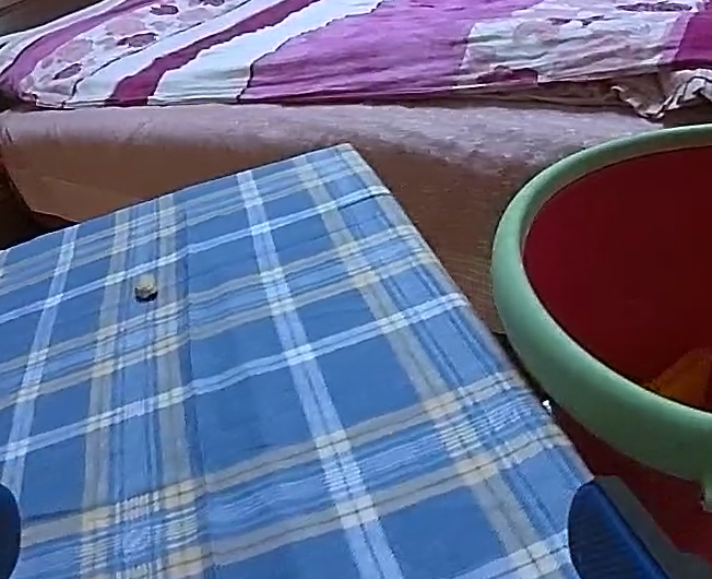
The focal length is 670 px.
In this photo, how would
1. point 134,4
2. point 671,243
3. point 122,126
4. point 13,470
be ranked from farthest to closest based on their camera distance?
point 134,4, point 122,126, point 671,243, point 13,470

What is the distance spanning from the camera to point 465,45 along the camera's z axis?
0.855 meters

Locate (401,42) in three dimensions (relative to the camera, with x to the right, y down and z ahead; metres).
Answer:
(0.070, -0.358, 0.928)

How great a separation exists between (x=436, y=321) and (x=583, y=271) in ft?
0.386

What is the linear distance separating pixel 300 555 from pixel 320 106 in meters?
0.845

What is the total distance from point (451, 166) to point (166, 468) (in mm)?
618

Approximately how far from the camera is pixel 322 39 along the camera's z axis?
3.546ft

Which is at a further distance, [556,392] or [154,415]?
[154,415]

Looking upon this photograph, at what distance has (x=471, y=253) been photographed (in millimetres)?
856

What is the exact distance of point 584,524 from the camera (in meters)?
0.104

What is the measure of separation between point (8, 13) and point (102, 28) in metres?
0.380

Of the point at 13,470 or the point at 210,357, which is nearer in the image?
the point at 13,470

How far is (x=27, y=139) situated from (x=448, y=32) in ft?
3.788

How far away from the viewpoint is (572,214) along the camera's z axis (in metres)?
0.368

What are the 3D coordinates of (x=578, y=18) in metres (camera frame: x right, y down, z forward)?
(0.302, -0.359, 0.810)

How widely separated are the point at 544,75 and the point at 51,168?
1.223 meters

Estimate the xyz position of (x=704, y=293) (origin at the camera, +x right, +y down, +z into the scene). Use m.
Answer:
(0.237, 0.002, 0.412)

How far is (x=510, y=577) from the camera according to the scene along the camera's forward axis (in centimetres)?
20.1

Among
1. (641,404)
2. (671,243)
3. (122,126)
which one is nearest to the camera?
(641,404)

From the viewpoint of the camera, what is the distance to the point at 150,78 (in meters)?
1.345

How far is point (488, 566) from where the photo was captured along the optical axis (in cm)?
20.7

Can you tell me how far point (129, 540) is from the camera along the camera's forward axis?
0.799 ft
